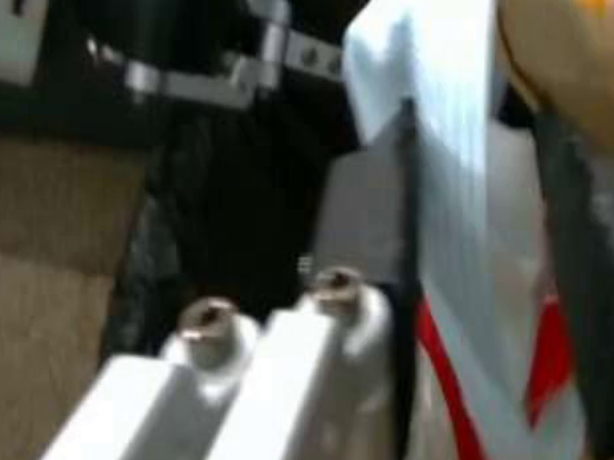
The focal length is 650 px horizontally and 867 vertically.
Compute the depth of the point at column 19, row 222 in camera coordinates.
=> About 78.4 centimetres.
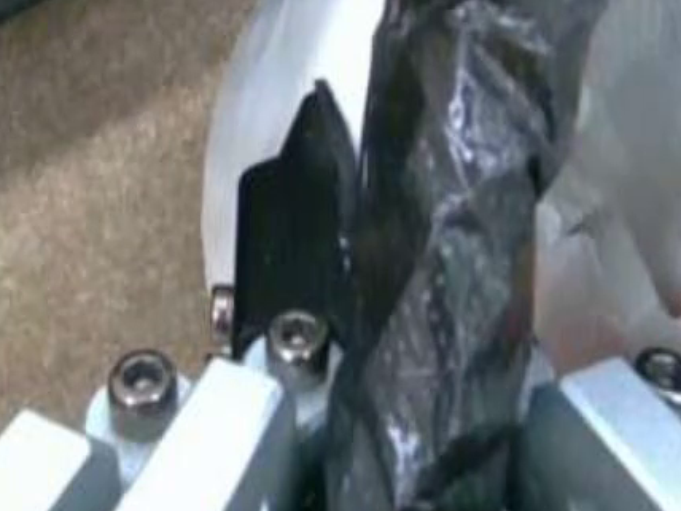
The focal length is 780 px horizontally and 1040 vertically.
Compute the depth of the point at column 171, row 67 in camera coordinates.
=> About 44.4 centimetres.
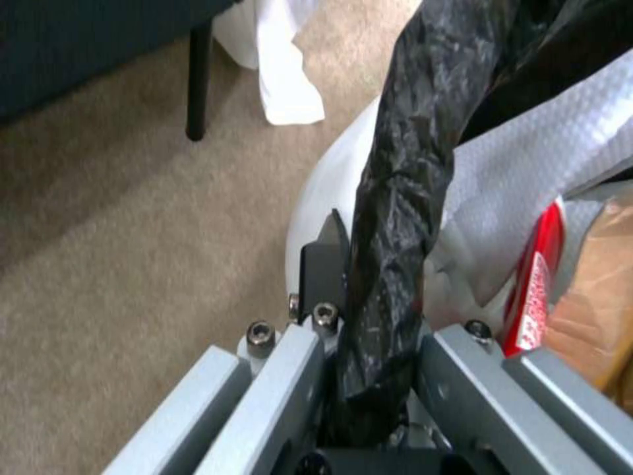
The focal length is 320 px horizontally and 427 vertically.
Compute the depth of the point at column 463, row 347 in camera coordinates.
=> About 8.2 centimetres.
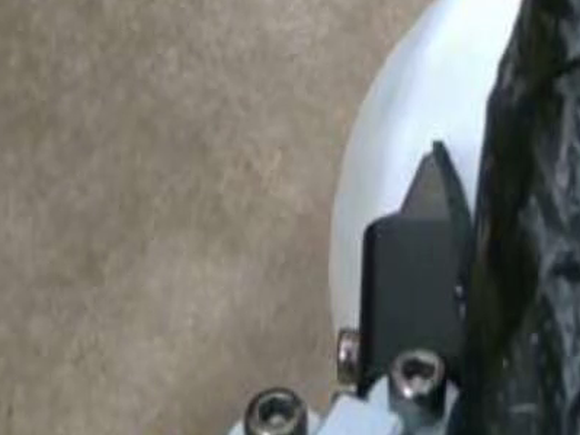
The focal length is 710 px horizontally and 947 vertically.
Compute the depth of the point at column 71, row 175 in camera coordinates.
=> About 45.3 centimetres.
